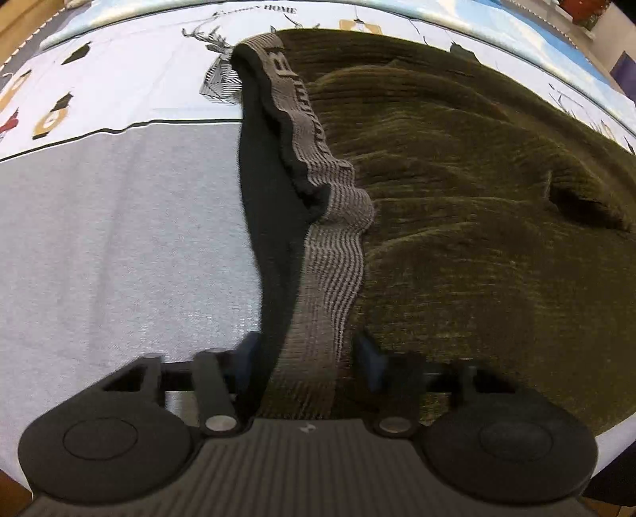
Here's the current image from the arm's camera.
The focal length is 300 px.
Give me the depth of pixel (238, 157).
Answer: About 0.203 metres.
What's the depth of pixel (159, 420) in this frame?
Answer: About 0.056 metres.
Where along the depth axis is pixel (500, 141), counting from the camera?
Answer: About 0.195 metres.
Along the viewing direction, how far away is pixel (218, 32)?
Answer: About 0.279 metres.
how far away is pixel (389, 30) from the camera in this shot
Answer: About 0.316 metres.
What distance is there between pixel (218, 32) and pixel (516, 72)?
Answer: About 0.483 metres.
Distance between pixel (500, 141) and pixel (406, 46) please
Answer: About 0.122 metres.
